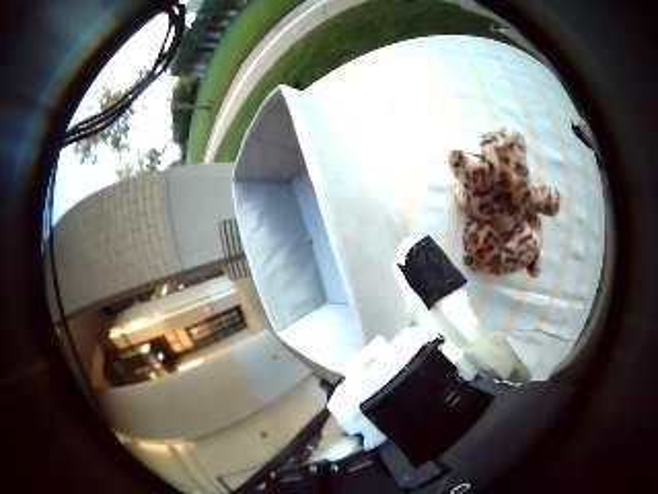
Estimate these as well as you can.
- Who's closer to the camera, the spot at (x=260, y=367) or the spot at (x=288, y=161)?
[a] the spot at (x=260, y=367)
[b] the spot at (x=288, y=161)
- b
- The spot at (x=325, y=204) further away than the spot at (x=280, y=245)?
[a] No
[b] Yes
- a
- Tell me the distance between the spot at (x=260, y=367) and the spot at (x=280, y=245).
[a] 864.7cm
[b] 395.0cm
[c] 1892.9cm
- b
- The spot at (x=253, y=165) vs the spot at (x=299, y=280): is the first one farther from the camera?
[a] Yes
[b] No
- b
